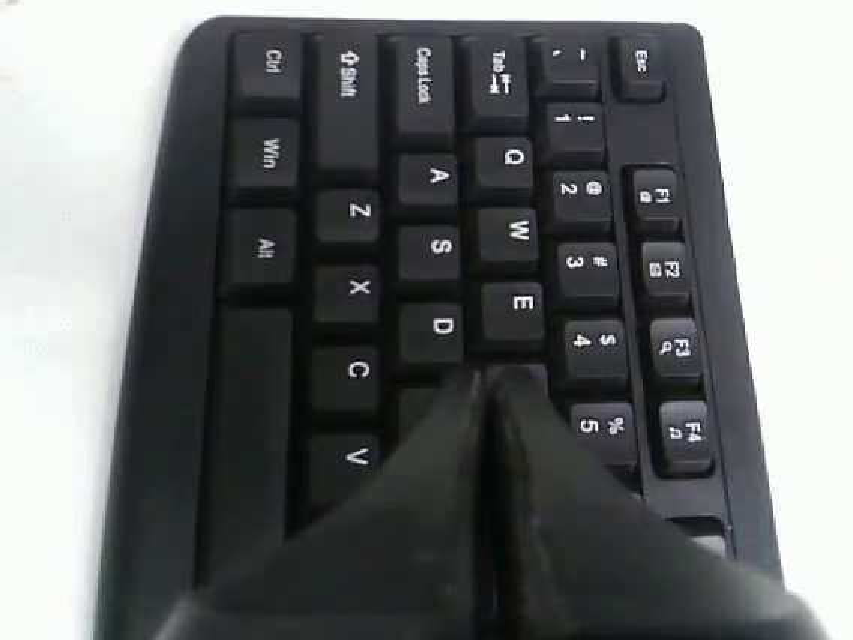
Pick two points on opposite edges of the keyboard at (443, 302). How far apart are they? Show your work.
Physical span ≈ 14.4 cm
Opposite edges: (130, 335), (735, 272)
Span in pixels = √((735 - 130)² + (335 - 272)²) = 608 px
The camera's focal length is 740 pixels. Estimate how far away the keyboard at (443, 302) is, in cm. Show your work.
Depth = focal length × physical span / span in pixels = 740 × 14.4 / 608 = 17.5 cm
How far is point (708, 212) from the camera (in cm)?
18.7
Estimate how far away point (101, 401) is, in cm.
17.5
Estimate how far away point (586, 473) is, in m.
0.08
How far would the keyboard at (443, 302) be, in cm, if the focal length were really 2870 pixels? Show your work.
Depth = focal length × physical span / span in pixels = 2870 × 14.4 / 608 = 68.0 cm
